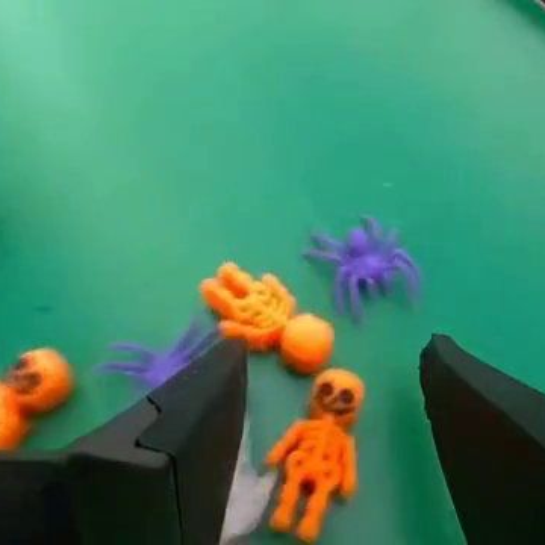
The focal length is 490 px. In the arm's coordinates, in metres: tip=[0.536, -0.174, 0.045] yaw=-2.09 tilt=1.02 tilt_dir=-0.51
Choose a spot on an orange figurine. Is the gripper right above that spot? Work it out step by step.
Orange figurine: pixel (314, 451)
Going straight down, the gripper lands at: (334, 371)
Offset right in the image ≈ -0.006 m
Offset up in the image ≈ -0.018 m
Image right, in the arm's axes = (cos(yaw), sin(yaw)) = (cos(-2.09), sin(-2.09)) = (-0.496, -0.868)
Image up, in the arm's axes = (-sin(yaw), cos(yaw)) = (0.868, -0.496)
Move = offset right × image right + offset up × image up = -0.006 × (-0.496, -0.868) + (-0.018) × (0.868, -0.496) = (-0.013, 0.014) m
Target = tip + move = (0.536, -0.174) + (-0.013, 0.014) = (0.523, -0.160) m
Length of the move = √((-0.013)² + 0.014²) = 0.019 m
Lined up (within 0.02 m)? 0.019 < 0.02, so yes
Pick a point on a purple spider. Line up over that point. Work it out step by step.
Purple spider: pixel (368, 258)
Going straight down, the gripper lands at: (334, 371)
Offset right in the image ≈ 0.011 m
Offset up in the image ≈ 0.036 m
Image right, in the arm's axes = (cos(yaw), sin(yaw)) = (cos(-2.09), sin(-2.09)) = (-0.496, -0.868)
Image up, in the arm's axes = (-sin(yaw), cos(yaw)) = (0.868, -0.496)
Move = offset right × image right + offset up × image up = 0.011 × (-0.496, -0.868) + 0.036 × (0.868, -0.496) = (0.026, -0.027) m
Target = tip + move = (0.536, -0.174) + (0.026, -0.027) = (0.562, -0.201) m
Length of the move = √(0.026² + (-0.027)²) = 0.037 m
Lined up already (within 0.02 m)? 0.037 ≥ 0.02, so no
